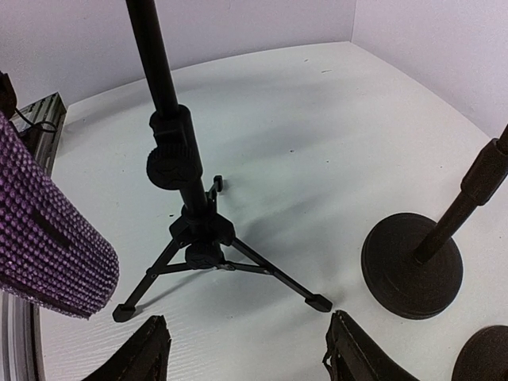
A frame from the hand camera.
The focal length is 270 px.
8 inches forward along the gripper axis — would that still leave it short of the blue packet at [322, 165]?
I can't spot any blue packet.
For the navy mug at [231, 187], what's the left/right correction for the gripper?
There isn't a navy mug in this view.
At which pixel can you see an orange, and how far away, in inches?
I can't answer that: there isn't an orange in the photo.
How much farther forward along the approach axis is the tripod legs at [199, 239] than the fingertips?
About 3.4 inches along the axis.
